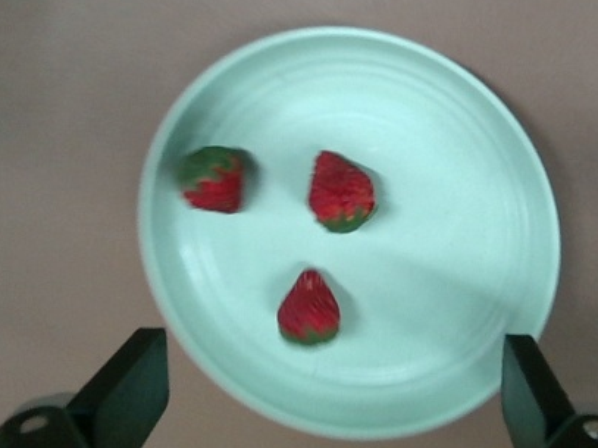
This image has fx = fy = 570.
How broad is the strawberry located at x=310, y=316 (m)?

0.03m

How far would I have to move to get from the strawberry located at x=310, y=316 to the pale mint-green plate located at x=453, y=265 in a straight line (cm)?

8cm

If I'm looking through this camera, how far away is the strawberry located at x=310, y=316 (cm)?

28cm

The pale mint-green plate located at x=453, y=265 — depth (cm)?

27cm

